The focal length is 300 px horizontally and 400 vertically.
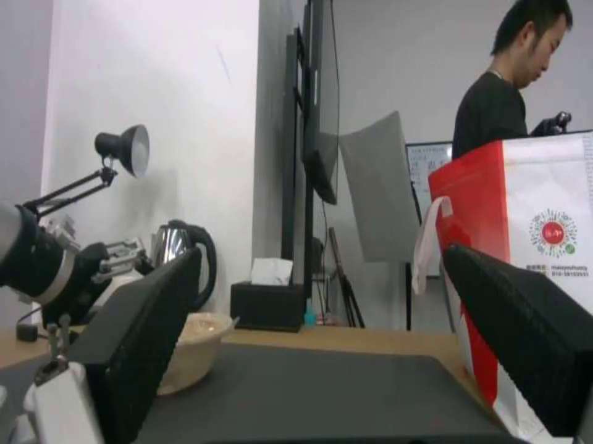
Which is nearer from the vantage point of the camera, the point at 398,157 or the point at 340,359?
the point at 340,359

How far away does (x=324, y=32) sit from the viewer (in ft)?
3.159

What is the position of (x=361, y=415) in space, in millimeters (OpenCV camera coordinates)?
(82, 193, 403)

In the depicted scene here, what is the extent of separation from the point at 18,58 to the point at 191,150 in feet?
2.173

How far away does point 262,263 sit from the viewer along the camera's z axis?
0.928 metres

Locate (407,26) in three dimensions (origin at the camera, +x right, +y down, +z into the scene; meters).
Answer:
(1.057, -1.452, 2.991)

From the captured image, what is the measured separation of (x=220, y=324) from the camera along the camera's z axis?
56.4 centimetres

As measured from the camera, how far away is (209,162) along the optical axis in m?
1.017

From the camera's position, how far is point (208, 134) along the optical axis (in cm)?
102.2

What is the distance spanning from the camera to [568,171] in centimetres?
36.2

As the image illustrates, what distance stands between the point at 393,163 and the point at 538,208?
1.324 meters

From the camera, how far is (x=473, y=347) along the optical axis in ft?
1.429

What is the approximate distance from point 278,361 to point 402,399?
0.247m

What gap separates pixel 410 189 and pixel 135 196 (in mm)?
1313

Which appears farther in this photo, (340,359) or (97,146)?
(97,146)

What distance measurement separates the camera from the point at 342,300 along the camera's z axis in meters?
3.149

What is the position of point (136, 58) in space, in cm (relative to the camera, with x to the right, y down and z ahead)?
(-58.8, -44.5, 108.6)

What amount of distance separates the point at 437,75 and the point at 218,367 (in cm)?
301.8

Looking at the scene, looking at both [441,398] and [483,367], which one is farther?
[441,398]

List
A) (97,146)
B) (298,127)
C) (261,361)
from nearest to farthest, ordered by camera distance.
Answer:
(261,361) < (97,146) < (298,127)

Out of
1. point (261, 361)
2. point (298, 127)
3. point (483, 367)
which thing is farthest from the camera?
point (298, 127)

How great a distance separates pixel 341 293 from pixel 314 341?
2465 millimetres

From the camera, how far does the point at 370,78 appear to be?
3026mm
